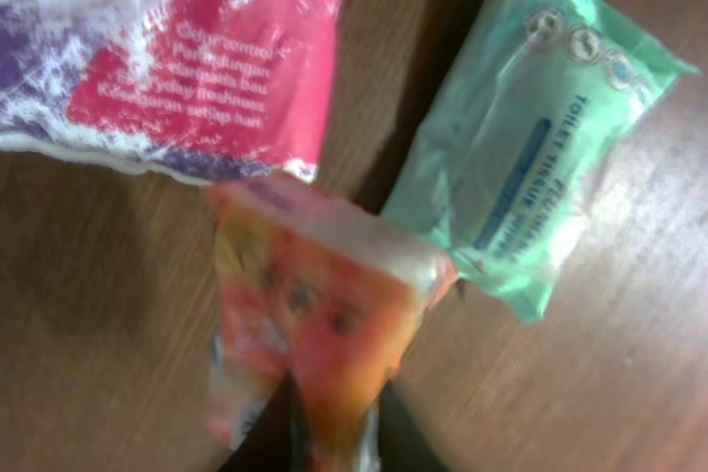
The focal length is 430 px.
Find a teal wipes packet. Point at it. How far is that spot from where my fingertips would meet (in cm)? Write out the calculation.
Where the fingertips would meet: at (327, 391), depth ≈ 9.5 cm
Teal wipes packet: at (563, 72), depth ≈ 13.7 cm
Ahead = object depth - fingertip depth = 13.7 - 9.5 = 4.2 cm
Right of the fingertips ≈ 7.6 cm
Down from the fingertips ≈ -8.7 cm
Straight-line distance = √(ahead² + right² + down²) = √(4.2² + 7.6² + (-8.7)²) = 12.3 cm
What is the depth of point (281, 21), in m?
0.10
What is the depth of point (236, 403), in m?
0.10
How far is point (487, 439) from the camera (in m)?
0.23
